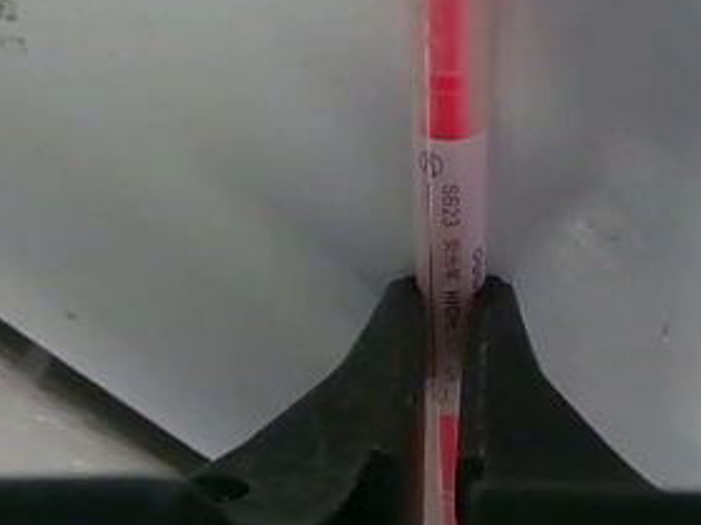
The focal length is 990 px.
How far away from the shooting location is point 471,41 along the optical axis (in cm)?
12.2

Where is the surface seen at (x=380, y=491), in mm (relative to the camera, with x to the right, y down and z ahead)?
(2, 17, 76)

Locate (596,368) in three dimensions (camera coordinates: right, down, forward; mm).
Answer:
(39, 17, 153)

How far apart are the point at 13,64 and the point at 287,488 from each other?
0.267 ft

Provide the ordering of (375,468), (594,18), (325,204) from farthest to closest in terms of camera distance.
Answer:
(325,204), (594,18), (375,468)

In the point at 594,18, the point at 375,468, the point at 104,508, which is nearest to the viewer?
the point at 104,508

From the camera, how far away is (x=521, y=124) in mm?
129

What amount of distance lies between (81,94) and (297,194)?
31 mm

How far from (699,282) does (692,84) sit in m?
0.033

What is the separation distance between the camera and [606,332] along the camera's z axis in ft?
0.488

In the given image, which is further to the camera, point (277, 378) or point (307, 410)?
point (277, 378)

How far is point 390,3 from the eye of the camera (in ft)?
0.399

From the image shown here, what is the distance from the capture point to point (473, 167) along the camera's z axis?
129mm

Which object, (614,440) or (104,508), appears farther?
(614,440)

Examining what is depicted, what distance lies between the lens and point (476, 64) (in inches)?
4.84

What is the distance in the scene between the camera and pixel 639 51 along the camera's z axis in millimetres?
120

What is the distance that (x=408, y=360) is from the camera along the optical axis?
0.114 metres

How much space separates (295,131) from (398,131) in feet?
0.046

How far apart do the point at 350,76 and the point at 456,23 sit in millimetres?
17

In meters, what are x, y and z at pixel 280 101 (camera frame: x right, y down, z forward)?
(-0.009, -0.021, 0.132)

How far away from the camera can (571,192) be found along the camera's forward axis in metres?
0.134

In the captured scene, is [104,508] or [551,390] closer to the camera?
[104,508]
